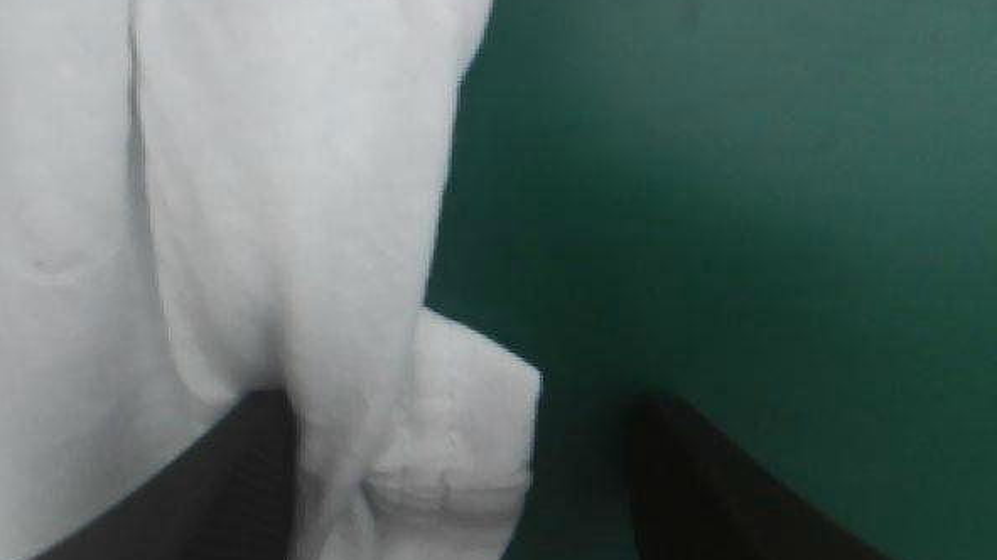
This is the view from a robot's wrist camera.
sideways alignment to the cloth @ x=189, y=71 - 34 millimeters left
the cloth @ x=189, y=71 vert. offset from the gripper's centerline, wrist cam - 56 millimeters up
